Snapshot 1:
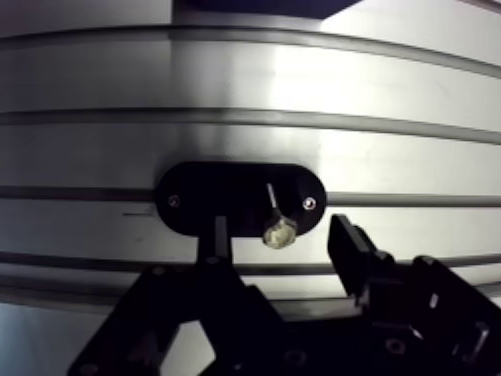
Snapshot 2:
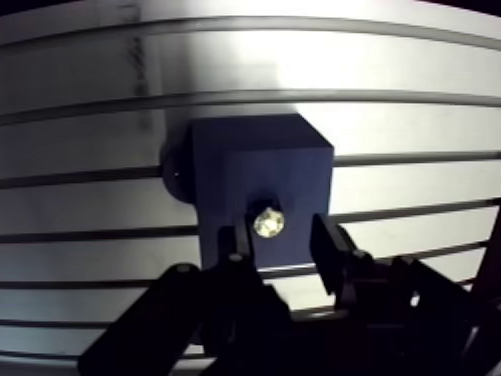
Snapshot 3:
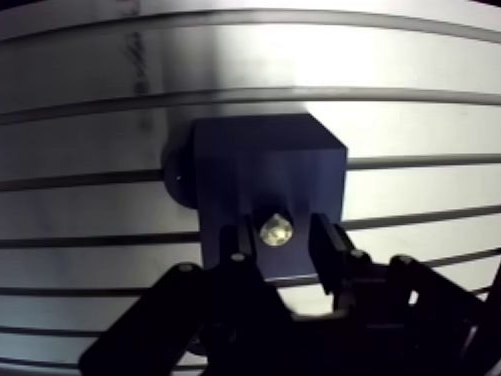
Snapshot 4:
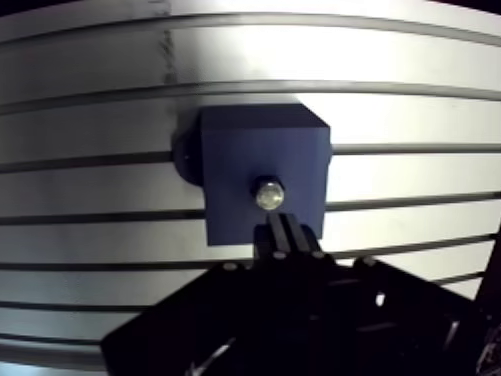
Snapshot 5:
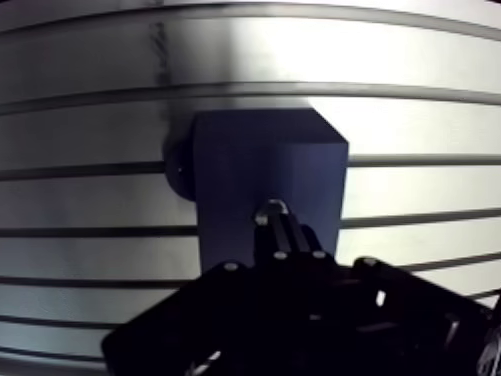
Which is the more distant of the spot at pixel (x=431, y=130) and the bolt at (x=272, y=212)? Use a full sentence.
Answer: Between the spot at pixel (x=431, y=130) and the bolt at (x=272, y=212), the greater distance from the camera belongs to the spot at pixel (x=431, y=130).
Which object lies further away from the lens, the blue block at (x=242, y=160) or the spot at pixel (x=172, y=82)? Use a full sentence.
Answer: Comparing how far the blue block at (x=242, y=160) and the spot at pixel (x=172, y=82) are from the camera, the farther is the spot at pixel (x=172, y=82).
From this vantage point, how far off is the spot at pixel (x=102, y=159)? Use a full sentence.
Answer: The picture puts the spot at pixel (x=102, y=159) at a depth of 24.3 centimetres.
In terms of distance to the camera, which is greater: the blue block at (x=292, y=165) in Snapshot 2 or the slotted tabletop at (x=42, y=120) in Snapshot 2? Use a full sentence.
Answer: Comparing how far the blue block at (x=292, y=165) in Snapshot 2 and the slotted tabletop at (x=42, y=120) in Snapshot 2 are from the camera, the farther is the slotted tabletop.
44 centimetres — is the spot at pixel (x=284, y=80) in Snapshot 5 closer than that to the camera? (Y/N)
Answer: Y
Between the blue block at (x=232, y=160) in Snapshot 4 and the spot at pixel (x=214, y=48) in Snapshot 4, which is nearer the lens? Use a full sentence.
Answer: Of the spot at pixel (x=214, y=48) in Snapshot 4 and the blue block at (x=232, y=160) in Snapshot 4, the shallower in depth is the blue block at (x=232, y=160) in Snapshot 4.
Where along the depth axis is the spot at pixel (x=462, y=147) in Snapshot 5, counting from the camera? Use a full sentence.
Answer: The distance between the lens and the spot at pixel (x=462, y=147) in Snapshot 5 is 26.2 centimetres.
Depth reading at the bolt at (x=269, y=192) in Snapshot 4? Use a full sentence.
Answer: The camera sees the bolt at (x=269, y=192) in Snapshot 4 at a depth of 21.9 centimetres.
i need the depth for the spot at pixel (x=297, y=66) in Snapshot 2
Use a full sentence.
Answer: Measured from the camera, the spot at pixel (x=297, y=66) in Snapshot 2 is 24.7 centimetres away.
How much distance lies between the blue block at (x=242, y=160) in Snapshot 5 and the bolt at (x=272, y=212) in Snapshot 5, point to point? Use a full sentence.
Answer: The blue block at (x=242, y=160) in Snapshot 5 and the bolt at (x=272, y=212) in Snapshot 5 sit about 2.8 centimetres from each other.
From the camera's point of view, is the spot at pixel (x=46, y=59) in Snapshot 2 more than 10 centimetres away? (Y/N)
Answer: Y
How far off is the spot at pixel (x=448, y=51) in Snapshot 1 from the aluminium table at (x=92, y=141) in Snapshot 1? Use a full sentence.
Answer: The direct distance between the aluminium table at (x=92, y=141) in Snapshot 1 and the spot at pixel (x=448, y=51) in Snapshot 1 works out to 24.2 centimetres.
